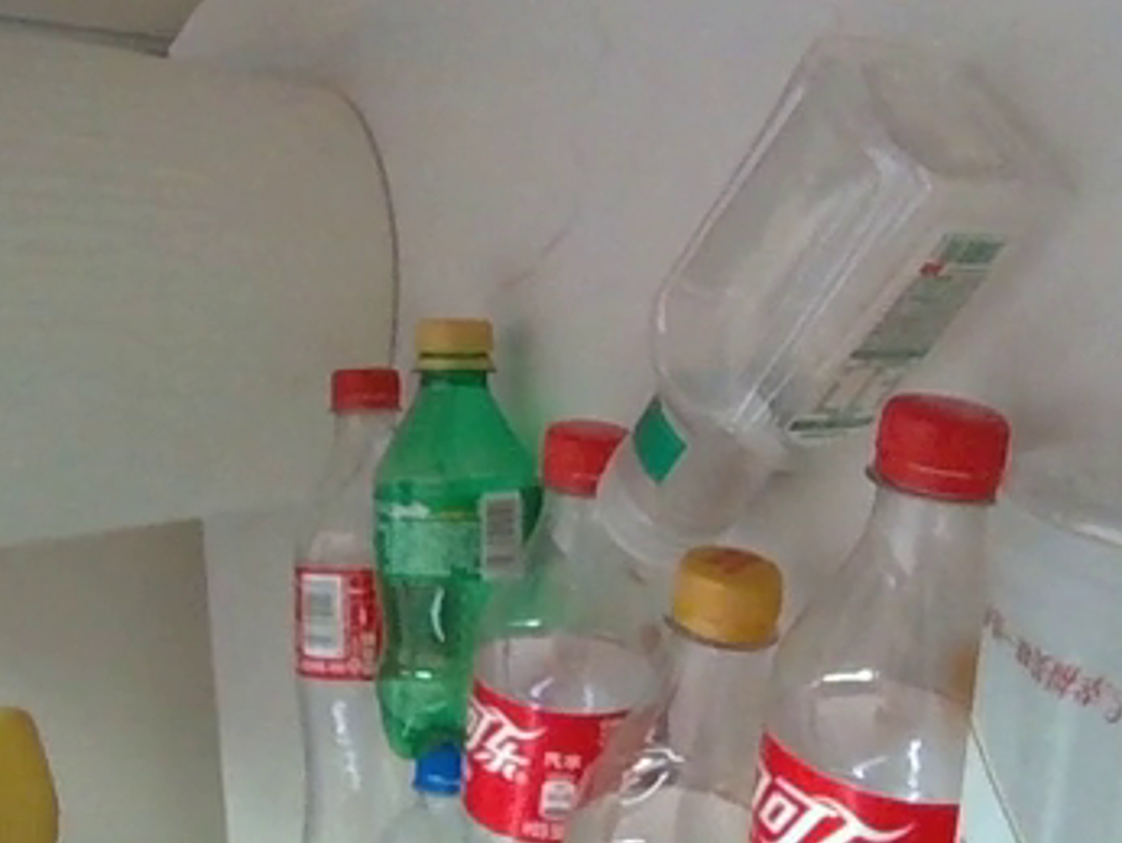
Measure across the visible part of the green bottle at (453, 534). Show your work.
Actual span ≈ 15.6 cm
Endpoints: (453, 319), (453, 740)
Span in pixels = 740 - 319 = 421 px
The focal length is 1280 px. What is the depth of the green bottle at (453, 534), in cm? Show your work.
Depth = focal length × actual span / span in pixels = 1280 × 15.6 / 421 = 47.4 cm
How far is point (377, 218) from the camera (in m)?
0.590
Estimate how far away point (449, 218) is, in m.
0.558
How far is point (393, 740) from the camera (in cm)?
47.7
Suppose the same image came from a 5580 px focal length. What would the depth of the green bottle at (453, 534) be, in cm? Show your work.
Depth = focal length × actual span / span in pixels = 5580 × 15.6 / 421 = 206.8 cm
